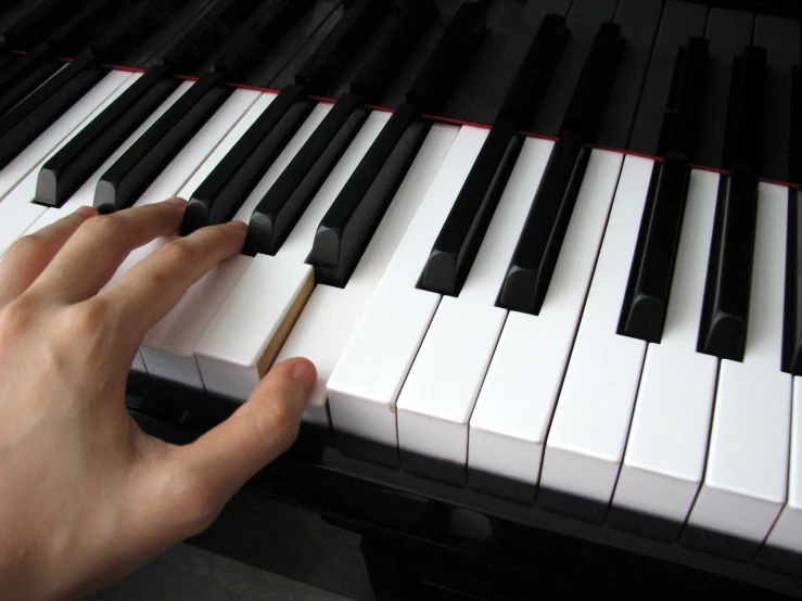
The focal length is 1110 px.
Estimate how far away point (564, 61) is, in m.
0.511
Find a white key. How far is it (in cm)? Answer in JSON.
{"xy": [753, 401], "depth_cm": 38.4}
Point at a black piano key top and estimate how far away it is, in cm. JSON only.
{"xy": [729, 267], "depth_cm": 41.3}
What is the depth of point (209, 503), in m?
0.384
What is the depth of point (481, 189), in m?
0.444
